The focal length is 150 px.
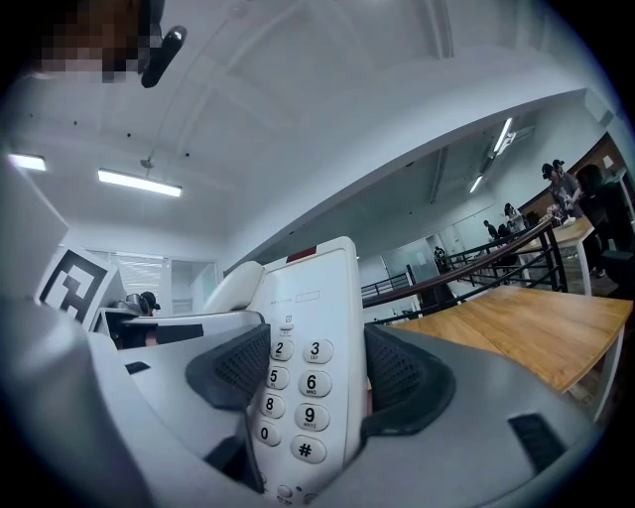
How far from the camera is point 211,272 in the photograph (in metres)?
2.754

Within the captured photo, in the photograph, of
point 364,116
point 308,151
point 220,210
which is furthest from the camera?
point 220,210

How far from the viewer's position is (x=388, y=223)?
20.415 feet

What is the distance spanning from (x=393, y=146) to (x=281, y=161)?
1.708 m

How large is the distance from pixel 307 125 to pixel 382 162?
1473 mm

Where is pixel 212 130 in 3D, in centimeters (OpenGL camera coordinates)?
(-160.1, 186.3, -166.6)

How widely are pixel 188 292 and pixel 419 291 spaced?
3540mm

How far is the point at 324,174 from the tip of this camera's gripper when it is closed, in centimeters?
189.2

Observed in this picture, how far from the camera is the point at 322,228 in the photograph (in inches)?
212.50

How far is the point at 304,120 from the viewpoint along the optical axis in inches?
77.25

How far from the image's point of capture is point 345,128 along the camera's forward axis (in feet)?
5.253

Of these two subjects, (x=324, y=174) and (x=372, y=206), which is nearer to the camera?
(x=324, y=174)

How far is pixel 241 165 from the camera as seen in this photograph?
2424mm

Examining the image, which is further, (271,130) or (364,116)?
(271,130)

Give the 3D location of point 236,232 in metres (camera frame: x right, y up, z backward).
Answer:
(-1.607, 0.358, -2.811)

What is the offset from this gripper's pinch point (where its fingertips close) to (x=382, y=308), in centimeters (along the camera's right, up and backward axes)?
(339.9, -290.1, -688.3)

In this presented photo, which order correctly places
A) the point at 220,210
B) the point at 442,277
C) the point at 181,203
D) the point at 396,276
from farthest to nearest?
the point at 396,276, the point at 220,210, the point at 181,203, the point at 442,277

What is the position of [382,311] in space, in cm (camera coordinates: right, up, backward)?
(342.8, -313.9, -703.4)

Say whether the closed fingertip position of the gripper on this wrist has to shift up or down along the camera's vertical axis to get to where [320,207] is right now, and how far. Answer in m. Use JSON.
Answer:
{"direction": "up", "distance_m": 0.568}

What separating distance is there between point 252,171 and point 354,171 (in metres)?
2.130

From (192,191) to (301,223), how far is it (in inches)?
99.42

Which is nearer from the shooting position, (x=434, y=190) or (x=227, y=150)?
(x=227, y=150)

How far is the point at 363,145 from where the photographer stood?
1452 mm

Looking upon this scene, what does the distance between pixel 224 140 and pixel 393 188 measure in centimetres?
441.1

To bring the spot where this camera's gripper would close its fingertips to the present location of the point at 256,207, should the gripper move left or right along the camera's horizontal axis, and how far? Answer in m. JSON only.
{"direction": "left", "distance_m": 1.044}

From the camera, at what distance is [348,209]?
468.4 cm

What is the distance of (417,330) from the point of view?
75.0 centimetres
